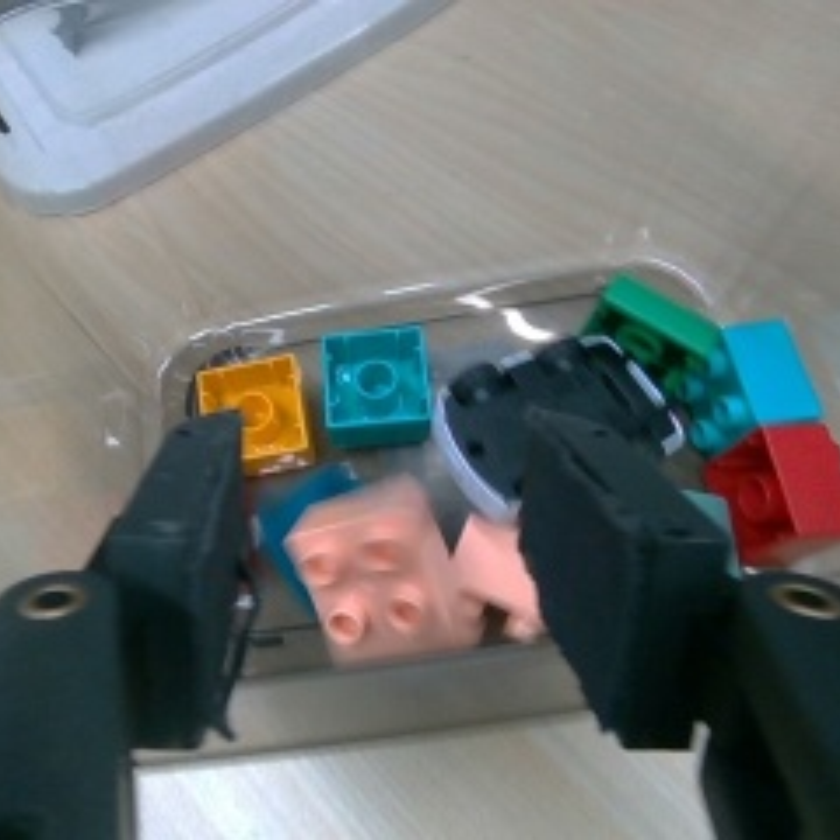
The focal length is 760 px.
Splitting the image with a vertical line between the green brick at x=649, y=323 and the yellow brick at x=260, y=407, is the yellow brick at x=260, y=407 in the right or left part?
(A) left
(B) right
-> (A)
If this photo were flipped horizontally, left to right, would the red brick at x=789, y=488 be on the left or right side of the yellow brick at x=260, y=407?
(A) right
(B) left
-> (B)
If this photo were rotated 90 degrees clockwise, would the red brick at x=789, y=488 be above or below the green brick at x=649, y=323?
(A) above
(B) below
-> (B)
